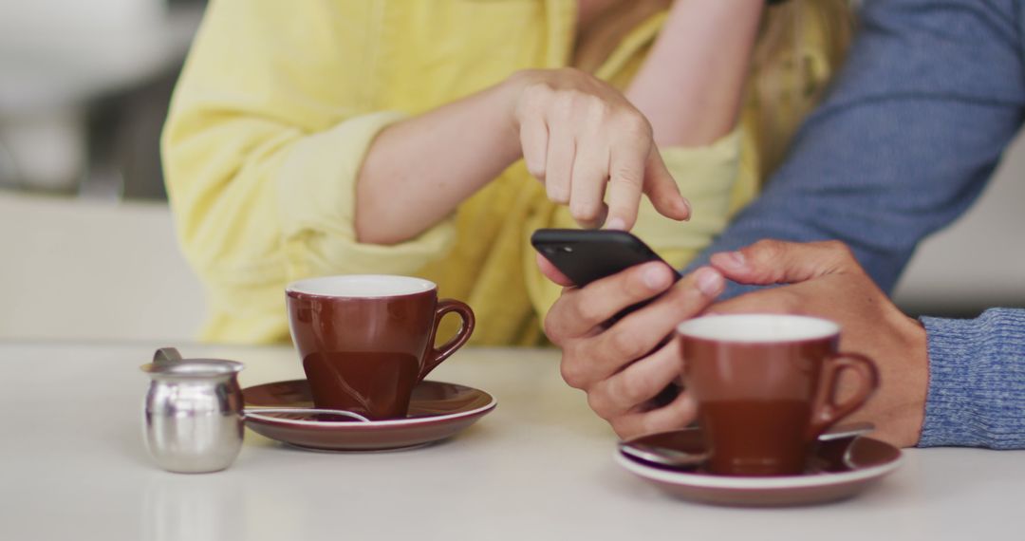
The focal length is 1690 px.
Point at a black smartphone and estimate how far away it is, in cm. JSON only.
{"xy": [594, 255], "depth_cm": 94.8}
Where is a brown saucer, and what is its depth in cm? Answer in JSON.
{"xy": [773, 490], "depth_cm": 85.2}
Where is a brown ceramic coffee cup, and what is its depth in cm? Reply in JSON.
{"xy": [769, 387], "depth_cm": 85.4}
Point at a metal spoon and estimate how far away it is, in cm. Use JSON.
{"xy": [700, 457], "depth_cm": 90.1}
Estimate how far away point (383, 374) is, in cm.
100.3
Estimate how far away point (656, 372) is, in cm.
96.6
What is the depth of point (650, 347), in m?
0.976
